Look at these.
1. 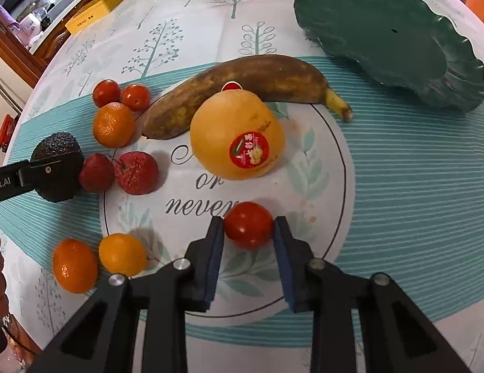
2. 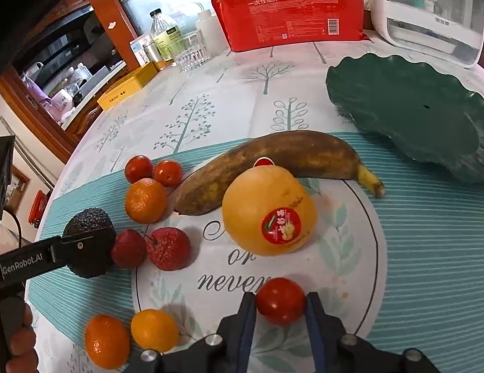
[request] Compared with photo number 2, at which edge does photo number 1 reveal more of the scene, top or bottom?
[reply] Bottom
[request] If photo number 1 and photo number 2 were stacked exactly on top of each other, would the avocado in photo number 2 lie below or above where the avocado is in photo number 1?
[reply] Below
